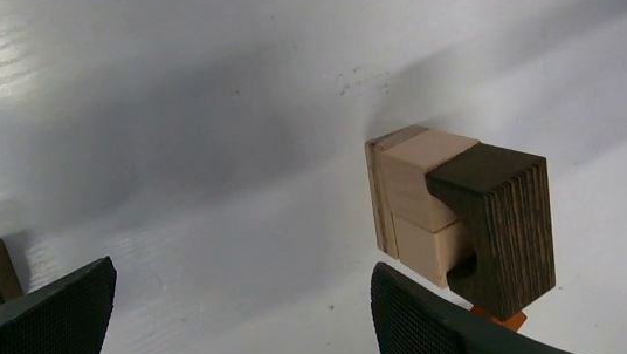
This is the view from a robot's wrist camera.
Looking at this frame, how far are the fingertips from the brown wooden block at (429,253)? 9.5 centimetres
Given the gripper's current pointing direction, how far ahead of the fingertips is the dark wooden block at (495,186)? 2.5 centimetres
Left/right offset of the dark wooden block at (495,186) with respect to the end effector? Right: 8.6 centimetres
